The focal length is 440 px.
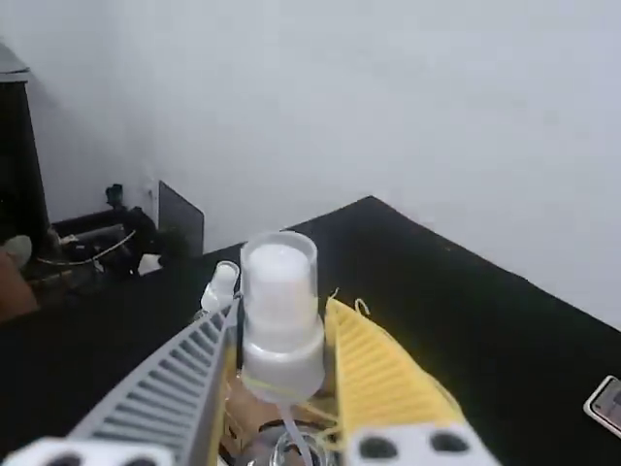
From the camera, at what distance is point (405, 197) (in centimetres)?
77.2

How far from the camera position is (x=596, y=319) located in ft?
2.036

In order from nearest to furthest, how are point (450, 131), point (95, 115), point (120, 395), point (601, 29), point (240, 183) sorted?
1. point (120, 395)
2. point (601, 29)
3. point (450, 131)
4. point (240, 183)
5. point (95, 115)

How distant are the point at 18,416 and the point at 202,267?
0.272 meters

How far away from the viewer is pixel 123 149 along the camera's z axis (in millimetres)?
1629

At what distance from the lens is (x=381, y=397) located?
90 mm

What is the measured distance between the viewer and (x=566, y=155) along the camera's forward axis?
0.567 metres

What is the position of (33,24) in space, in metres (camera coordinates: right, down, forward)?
(-0.805, -0.618, 1.334)

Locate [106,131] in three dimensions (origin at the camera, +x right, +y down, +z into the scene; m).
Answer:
(-0.684, -0.345, 1.571)

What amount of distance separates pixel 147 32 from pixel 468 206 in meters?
0.986

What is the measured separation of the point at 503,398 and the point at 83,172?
158.3cm

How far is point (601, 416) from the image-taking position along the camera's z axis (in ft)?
1.555

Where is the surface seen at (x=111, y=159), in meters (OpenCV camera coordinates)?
(-0.693, -0.255, 1.631)

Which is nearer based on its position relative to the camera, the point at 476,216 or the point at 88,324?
the point at 88,324

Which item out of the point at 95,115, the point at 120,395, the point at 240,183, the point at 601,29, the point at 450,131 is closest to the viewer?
the point at 120,395

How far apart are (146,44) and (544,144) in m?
1.076

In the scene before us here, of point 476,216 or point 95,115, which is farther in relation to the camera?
point 95,115

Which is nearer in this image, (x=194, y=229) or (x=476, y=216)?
(x=476, y=216)

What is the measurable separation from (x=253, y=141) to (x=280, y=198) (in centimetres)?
14.8

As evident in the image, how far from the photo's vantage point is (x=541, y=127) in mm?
575

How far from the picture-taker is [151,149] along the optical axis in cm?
143.9

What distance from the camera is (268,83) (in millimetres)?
932

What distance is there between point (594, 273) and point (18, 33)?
62.96 inches
